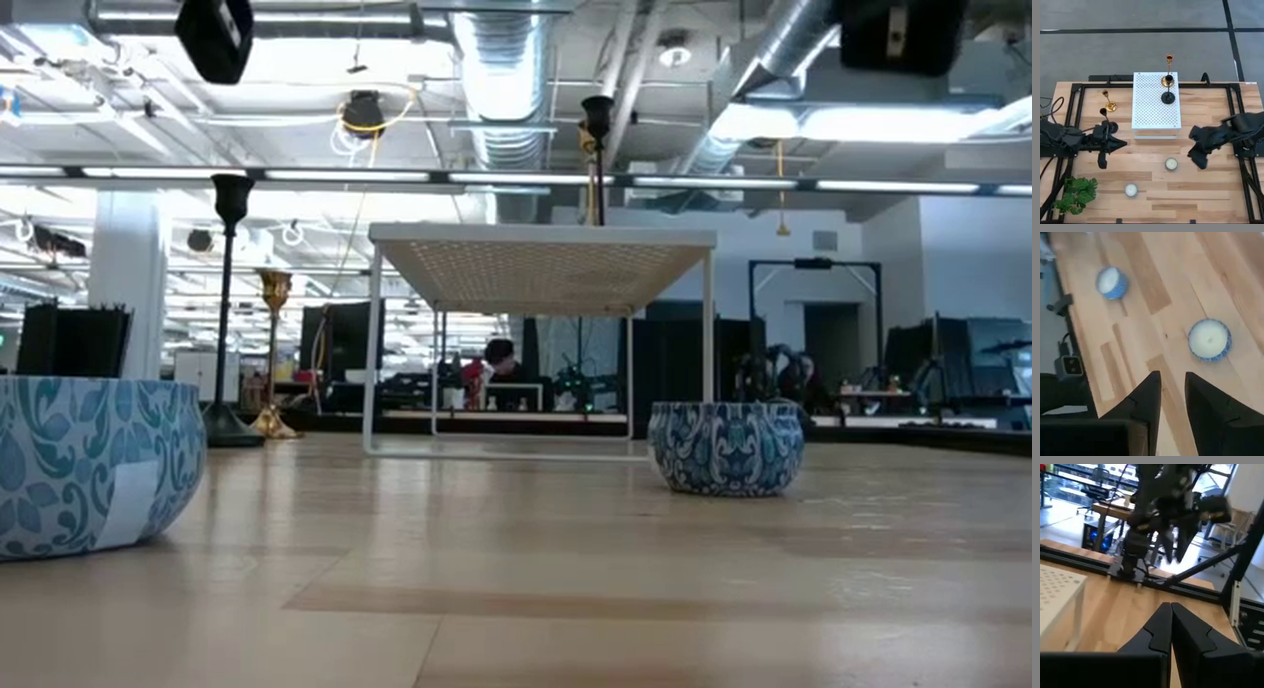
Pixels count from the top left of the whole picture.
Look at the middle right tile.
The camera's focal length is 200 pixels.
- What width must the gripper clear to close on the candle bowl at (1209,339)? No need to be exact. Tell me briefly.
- roughly 6 cm
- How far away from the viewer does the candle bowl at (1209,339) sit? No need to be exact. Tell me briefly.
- About 29 cm.
